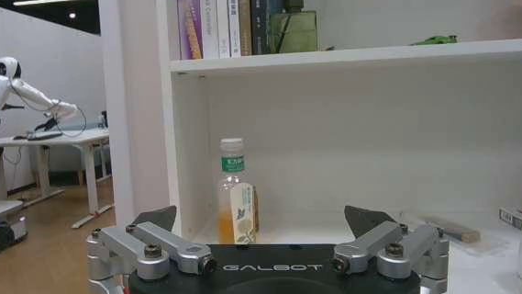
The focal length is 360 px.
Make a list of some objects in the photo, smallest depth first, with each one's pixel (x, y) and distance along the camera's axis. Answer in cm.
green toy: [448, 39]; 62.5 cm
orange juice bottle: [236, 204]; 63.4 cm

